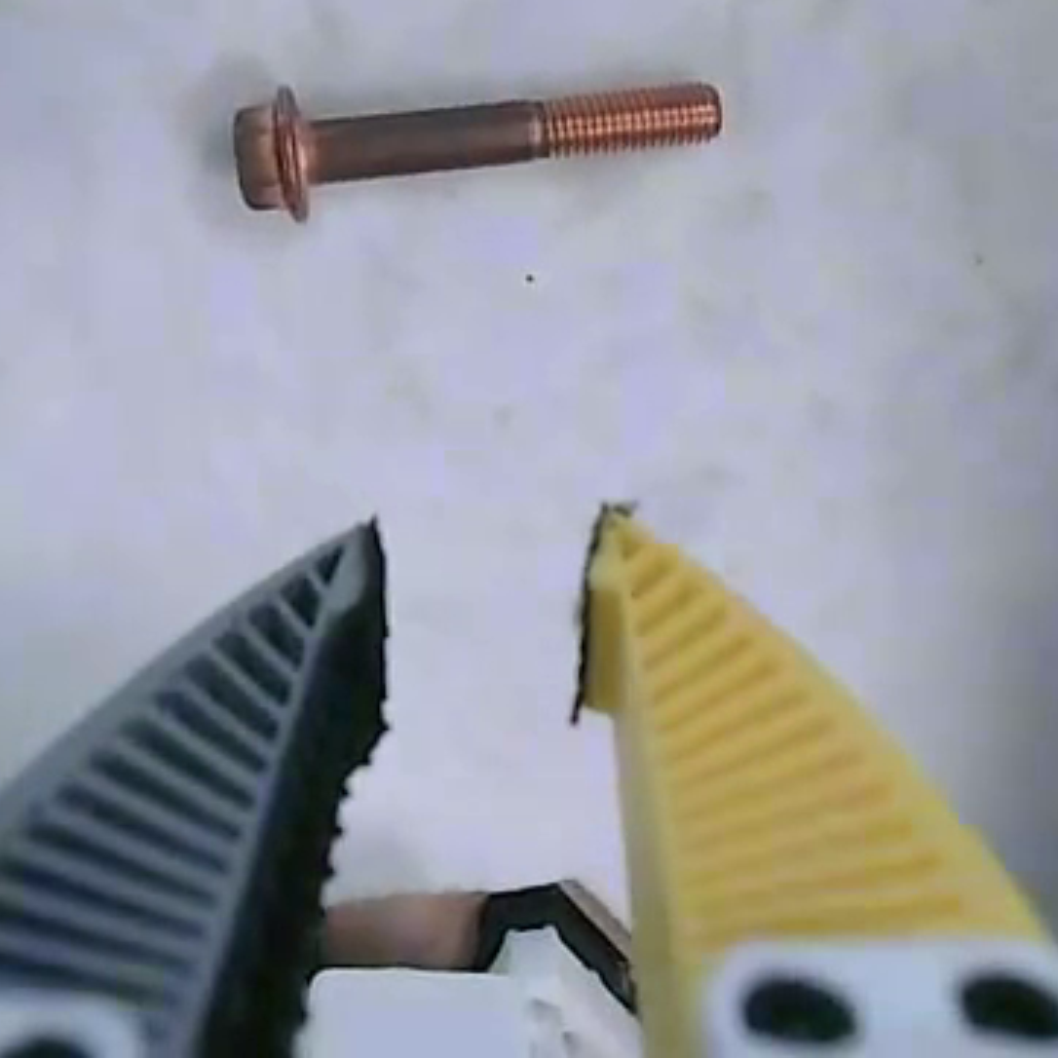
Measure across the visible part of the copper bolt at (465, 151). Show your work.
True size ≈ 6.8 cm
Opposite edges: (235, 155), (644, 149)
Size in the image = √((644 - 235)² + (155 - 149)²) = 409 px
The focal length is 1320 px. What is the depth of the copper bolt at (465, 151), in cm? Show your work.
Depth = focal length · true size / size in the image = 1320 · 6.8 / 409 = 21.9 cm
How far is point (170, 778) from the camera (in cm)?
9.5
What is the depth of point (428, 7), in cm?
22.1
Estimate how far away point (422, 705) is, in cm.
25.6
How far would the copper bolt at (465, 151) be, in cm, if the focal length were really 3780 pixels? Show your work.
Depth = focal length · true size / size in the image = 3780 · 6.8 / 409 = 62.8 cm
